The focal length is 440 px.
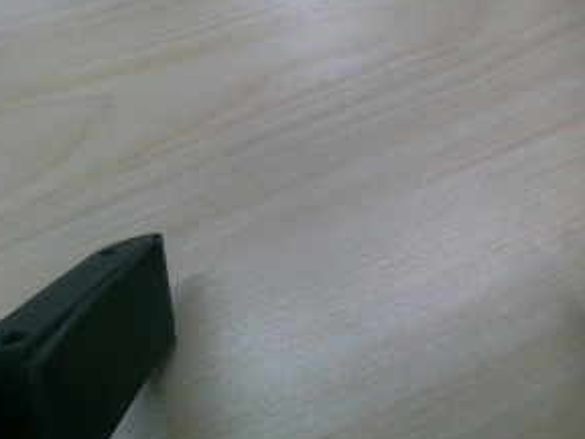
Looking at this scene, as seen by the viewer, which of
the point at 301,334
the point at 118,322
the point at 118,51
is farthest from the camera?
the point at 118,51

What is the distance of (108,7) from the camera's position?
0.535 feet

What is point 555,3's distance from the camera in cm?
15.0

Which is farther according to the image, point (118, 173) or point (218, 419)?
point (118, 173)

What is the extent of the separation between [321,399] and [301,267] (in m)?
0.032

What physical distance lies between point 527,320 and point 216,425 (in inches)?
2.94

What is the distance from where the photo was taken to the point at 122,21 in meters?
0.160

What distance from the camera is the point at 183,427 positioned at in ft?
0.315

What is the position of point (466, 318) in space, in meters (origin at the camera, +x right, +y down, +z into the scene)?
(0.042, 0.024, 0.102)

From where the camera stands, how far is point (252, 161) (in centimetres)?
13.1

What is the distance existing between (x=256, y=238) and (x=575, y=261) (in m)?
0.083

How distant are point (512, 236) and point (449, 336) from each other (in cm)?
3.3

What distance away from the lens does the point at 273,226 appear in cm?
12.0

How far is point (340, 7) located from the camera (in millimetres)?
156

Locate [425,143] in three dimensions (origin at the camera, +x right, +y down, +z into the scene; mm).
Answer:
(40, -23, 128)

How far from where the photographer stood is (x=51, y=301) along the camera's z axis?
0.234 ft

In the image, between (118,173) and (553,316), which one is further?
(118,173)

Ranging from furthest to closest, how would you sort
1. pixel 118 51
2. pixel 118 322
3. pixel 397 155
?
pixel 118 51
pixel 397 155
pixel 118 322

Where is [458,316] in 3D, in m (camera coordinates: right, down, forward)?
(0.040, 0.023, 0.102)

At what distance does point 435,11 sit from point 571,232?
0.092 m

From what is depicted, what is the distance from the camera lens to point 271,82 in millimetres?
145

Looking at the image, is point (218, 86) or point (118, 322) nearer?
point (118, 322)

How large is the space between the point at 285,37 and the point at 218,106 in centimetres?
3.6
